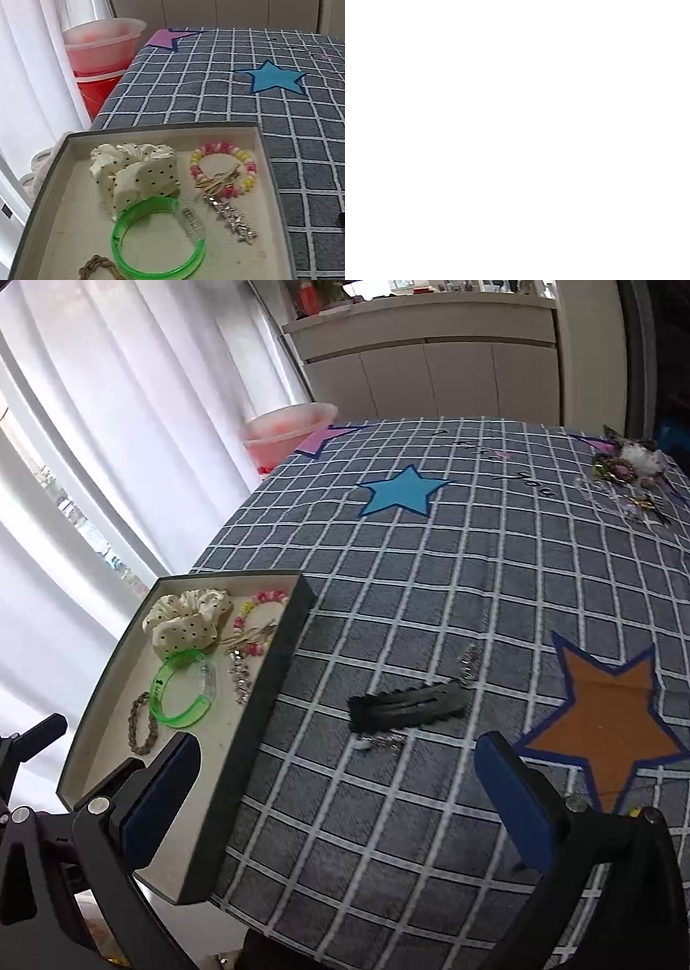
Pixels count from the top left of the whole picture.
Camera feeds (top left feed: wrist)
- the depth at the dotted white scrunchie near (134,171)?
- About 21.5 cm
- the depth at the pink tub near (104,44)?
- About 102.4 cm
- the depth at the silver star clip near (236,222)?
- About 21.6 cm
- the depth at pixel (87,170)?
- About 29.9 cm
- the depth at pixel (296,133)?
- About 31.2 cm
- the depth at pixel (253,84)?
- About 41.0 cm
